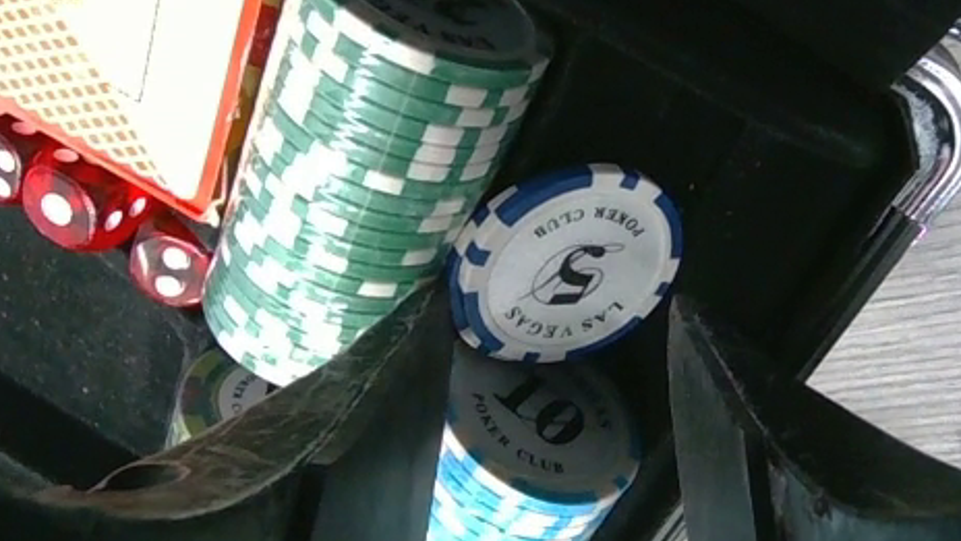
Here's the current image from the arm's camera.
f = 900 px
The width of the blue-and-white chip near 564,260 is 3.9 cm.
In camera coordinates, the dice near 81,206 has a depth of 17.4 cm.
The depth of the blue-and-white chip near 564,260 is 14.5 cm.
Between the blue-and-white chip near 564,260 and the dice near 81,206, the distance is 9.9 cm.
